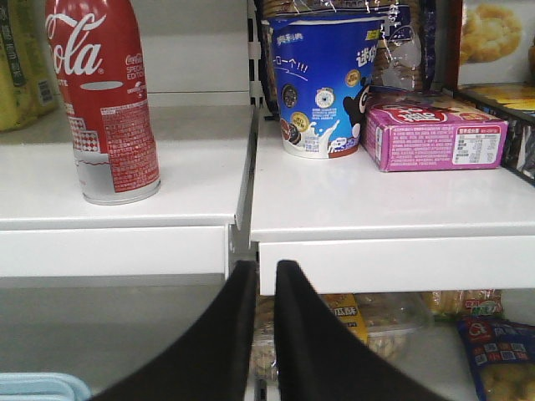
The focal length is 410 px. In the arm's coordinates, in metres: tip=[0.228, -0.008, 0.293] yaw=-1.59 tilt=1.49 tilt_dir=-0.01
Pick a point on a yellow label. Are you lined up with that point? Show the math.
Yellow label: pixel (343, 304)
Spot straight below the gripper: (267, 291)
Error right in the image ≈ 0.087 m
Error up in the image ≈ 0.302 m, ignoring height (the point only appears below the landing spot because of the viewpoint)
Image right, in the arm's axes = (cos(yaw), sin(yaw)) = (cos(-1.59), sin(-1.59)) = (-0.019, -1.000)
Image up, in the arm's axes = (-sin(yaw), cos(yaw)) = (1.000, -0.019)
Move = error right · image right + error up · image up = 0.087 · (-0.019, -1.000) + 0.302 · (1.000, -0.019) = (0.300, -0.093) m
Goal = tip + move = (0.228, -0.008) + (0.300, -0.093) = (0.528, -0.101) m
Length of the move = √(0.300² + (-0.093)²) = 0.314 m
Lined up (within 0.02 m)? 0.314 ≥ 0.02, so no
